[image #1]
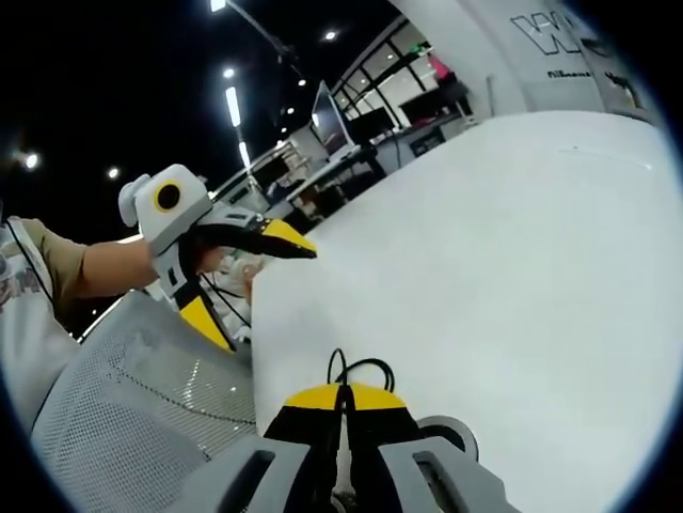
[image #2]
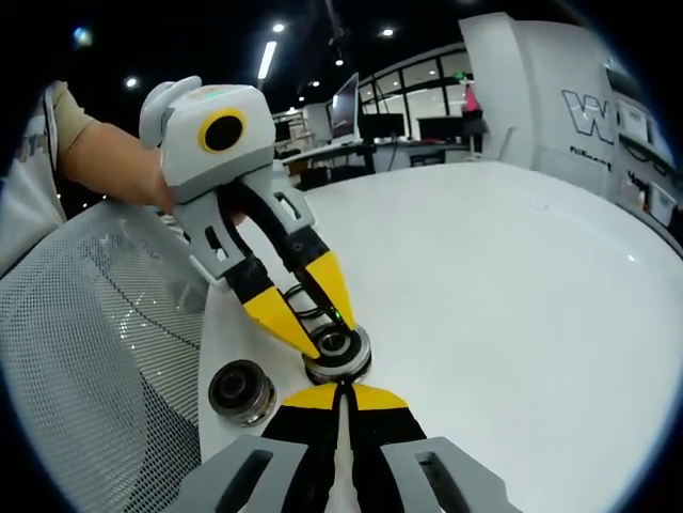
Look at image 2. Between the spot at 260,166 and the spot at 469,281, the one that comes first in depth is the spot at 260,166.
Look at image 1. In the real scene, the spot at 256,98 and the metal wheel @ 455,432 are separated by 3.7 m, point to point.
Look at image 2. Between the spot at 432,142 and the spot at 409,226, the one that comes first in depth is the spot at 409,226.
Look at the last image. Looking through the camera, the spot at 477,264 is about 0.2 m away.
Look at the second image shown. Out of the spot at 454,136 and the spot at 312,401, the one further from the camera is the spot at 454,136.
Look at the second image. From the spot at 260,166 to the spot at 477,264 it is 0.2 m.
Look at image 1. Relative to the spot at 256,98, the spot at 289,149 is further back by 1.6 m.
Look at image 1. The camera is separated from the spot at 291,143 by 4.0 m.
